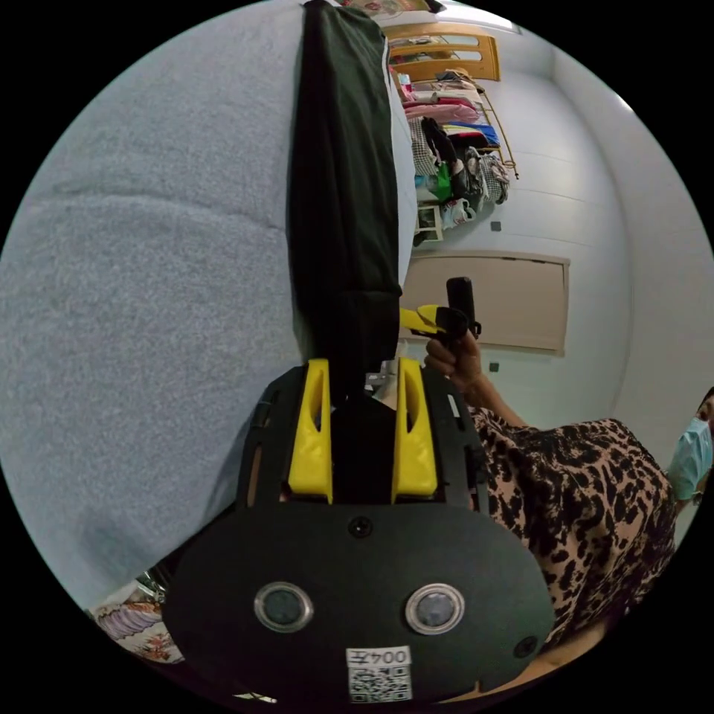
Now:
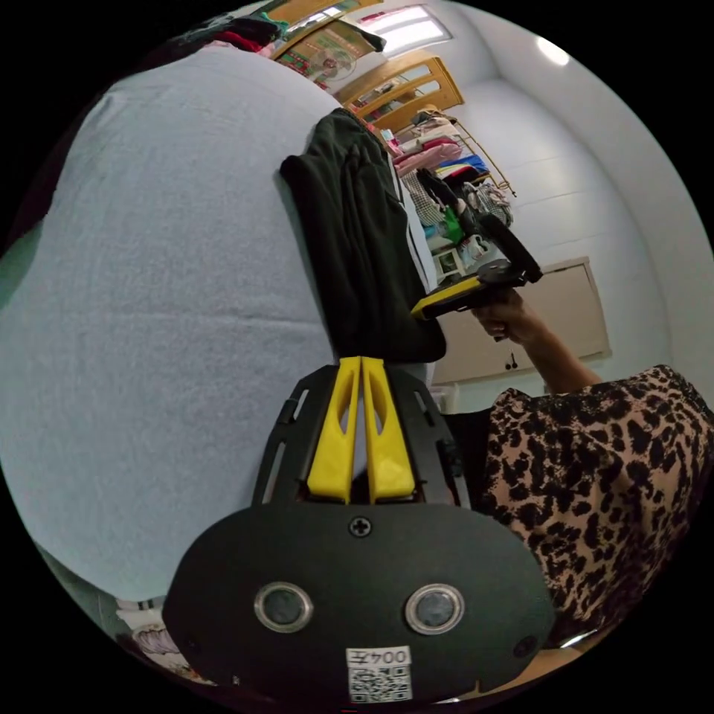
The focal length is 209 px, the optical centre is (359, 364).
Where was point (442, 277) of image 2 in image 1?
[417, 231]
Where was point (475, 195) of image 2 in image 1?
[477, 162]
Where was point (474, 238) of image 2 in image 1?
[462, 202]
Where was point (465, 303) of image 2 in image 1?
moved
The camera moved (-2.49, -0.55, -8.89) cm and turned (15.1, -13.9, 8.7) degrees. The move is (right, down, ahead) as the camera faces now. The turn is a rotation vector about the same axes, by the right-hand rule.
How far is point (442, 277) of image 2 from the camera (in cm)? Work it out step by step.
Same point in image 1: (417, 231)
Lens distortion: too large to triangulate
Depth ≈ 170.6 cm
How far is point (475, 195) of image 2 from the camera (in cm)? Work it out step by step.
Same point in image 1: (477, 162)
Lens distortion: too large to triangulate
Depth ≈ 125.3 cm
